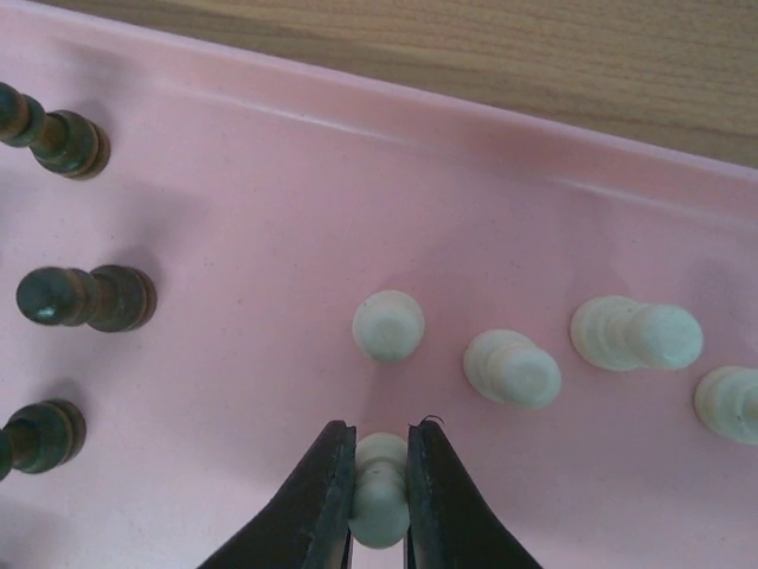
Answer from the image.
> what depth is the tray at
The depth is 10.9 cm.
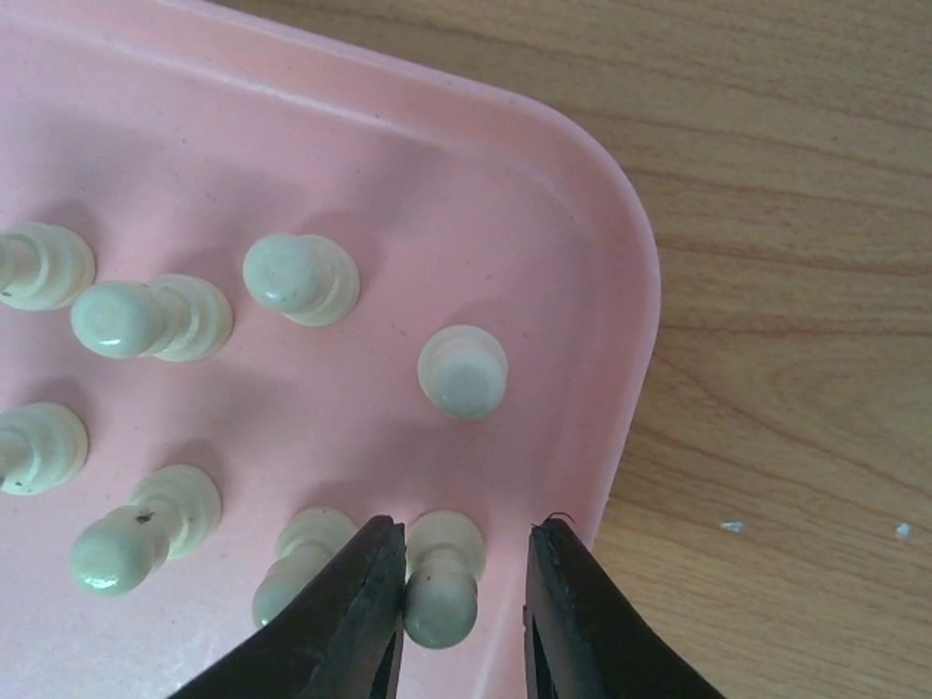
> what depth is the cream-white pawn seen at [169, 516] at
The depth is 9.3 cm.
